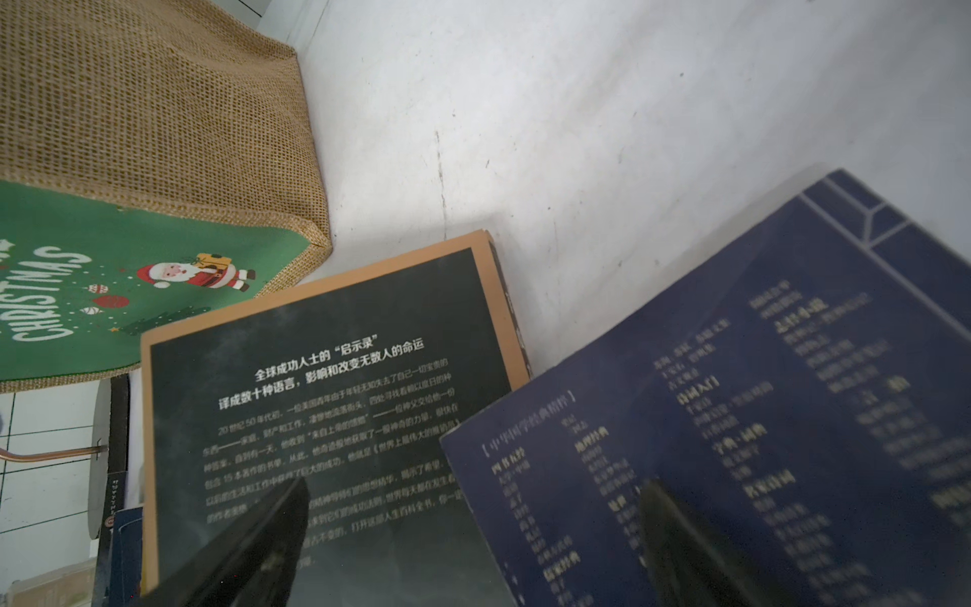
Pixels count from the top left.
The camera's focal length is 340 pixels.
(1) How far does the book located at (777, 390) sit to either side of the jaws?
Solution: 2.8 inches right
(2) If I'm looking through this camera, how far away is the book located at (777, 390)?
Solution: 3.1 inches
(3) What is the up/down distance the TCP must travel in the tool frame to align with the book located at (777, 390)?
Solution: 1.4 inches up
